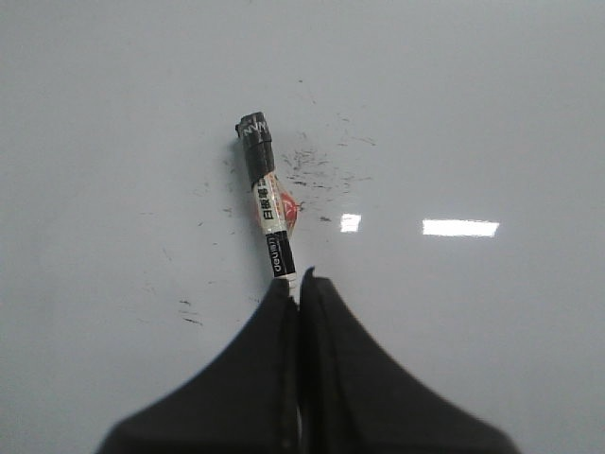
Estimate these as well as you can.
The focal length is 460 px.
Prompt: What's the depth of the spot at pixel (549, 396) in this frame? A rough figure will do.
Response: 31 cm

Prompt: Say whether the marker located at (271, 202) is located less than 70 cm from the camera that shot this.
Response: yes

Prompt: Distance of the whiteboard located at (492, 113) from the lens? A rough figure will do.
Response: 33 cm

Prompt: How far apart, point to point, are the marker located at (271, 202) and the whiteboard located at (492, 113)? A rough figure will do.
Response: 17 cm

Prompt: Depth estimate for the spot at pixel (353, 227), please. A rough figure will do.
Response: 32 cm

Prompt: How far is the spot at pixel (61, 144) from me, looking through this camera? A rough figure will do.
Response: 33 cm

